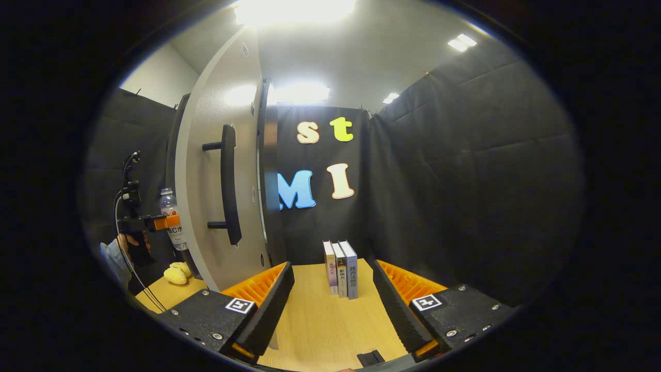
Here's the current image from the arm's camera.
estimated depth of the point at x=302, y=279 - 26.8 inches.
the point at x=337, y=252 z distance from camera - 21.5 inches.
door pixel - x=203, y=190
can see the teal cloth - No.
